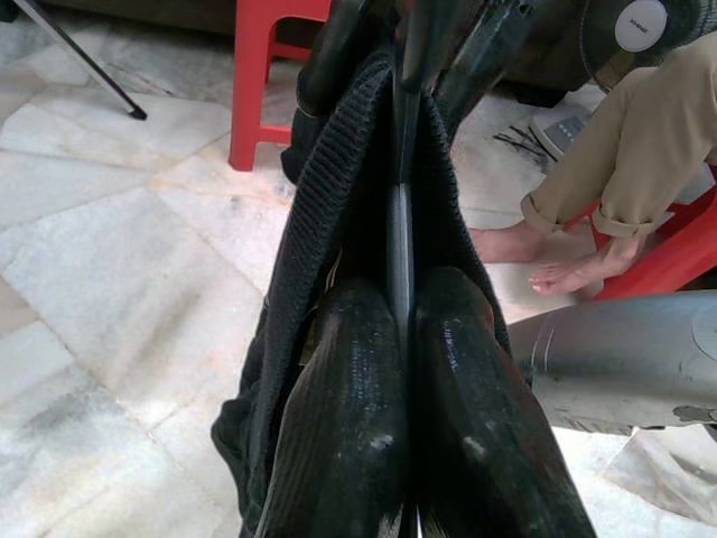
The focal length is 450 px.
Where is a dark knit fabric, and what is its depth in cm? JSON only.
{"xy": [337, 215], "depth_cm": 8.6}
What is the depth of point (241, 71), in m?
0.874
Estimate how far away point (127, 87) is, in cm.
111.7
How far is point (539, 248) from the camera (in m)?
1.047
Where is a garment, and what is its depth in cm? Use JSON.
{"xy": [645, 142], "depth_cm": 76.6}
